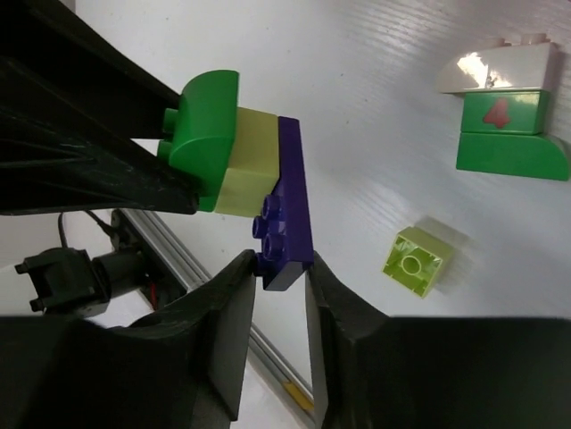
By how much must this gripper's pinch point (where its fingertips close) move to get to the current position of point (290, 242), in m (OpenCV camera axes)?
(0.005, -0.009, -0.034)

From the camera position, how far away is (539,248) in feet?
0.624

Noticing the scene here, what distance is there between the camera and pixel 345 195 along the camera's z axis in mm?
266

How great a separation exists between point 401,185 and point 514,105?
0.285ft

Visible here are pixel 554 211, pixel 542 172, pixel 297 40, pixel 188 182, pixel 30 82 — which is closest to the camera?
pixel 30 82

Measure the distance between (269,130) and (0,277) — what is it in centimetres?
72.7

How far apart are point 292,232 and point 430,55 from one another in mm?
156

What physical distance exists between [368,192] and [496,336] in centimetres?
22.3

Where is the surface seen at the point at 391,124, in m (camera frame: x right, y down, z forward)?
(0.064, -0.057, 0.230)

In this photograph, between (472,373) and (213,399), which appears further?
(213,399)

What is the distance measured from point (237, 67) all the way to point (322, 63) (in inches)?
3.67

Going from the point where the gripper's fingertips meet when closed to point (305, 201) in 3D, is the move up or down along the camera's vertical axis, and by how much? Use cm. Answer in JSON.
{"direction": "up", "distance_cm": 2.3}

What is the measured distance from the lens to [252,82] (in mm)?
303

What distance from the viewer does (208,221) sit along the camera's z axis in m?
0.394

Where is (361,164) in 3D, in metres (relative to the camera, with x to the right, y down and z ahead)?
(0.049, -0.034, 0.251)

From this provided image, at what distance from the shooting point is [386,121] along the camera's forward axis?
23.2 centimetres

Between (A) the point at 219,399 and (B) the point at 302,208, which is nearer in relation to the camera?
(A) the point at 219,399

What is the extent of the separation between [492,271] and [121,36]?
474mm

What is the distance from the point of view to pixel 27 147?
0.345 feet

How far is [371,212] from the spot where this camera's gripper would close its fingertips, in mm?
124

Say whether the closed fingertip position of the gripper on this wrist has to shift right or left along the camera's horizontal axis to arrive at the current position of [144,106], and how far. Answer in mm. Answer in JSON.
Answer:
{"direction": "left", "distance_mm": 53}

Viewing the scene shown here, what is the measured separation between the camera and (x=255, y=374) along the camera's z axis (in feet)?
1.263

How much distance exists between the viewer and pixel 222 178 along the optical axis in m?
0.124

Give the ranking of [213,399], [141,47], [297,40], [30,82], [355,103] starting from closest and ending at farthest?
1. [213,399]
2. [30,82]
3. [355,103]
4. [297,40]
5. [141,47]

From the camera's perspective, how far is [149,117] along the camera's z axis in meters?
0.142

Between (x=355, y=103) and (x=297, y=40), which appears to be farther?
(x=297, y=40)

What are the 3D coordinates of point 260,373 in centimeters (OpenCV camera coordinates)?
(-3.5, 17.6, 38.0)
